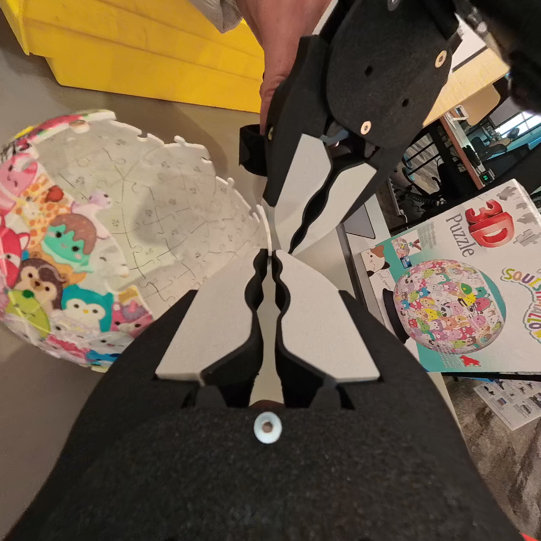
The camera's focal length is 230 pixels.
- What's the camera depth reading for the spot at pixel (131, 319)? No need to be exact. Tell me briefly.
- About 8 cm from the camera.
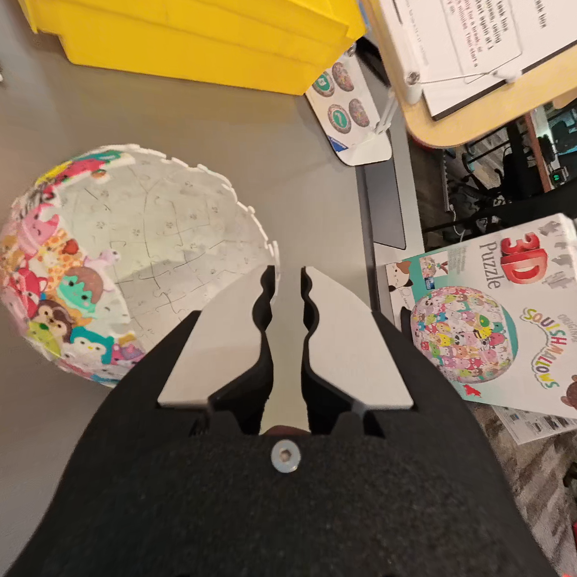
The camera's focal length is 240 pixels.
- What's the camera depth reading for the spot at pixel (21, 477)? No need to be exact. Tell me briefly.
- About 14 cm from the camera.
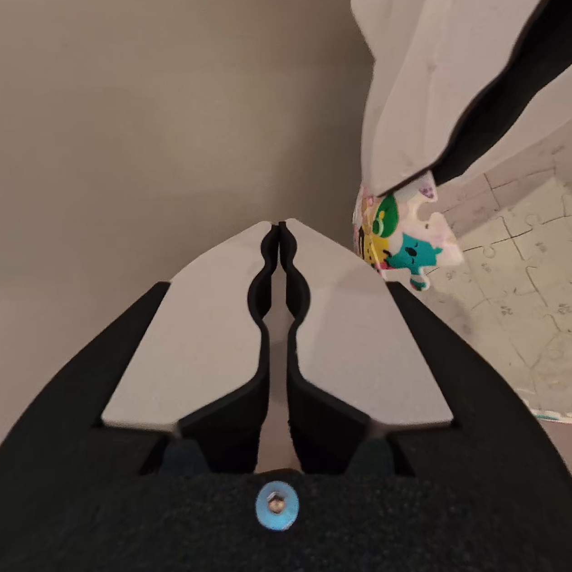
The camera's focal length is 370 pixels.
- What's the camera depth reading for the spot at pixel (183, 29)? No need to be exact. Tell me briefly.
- About 19 cm from the camera.
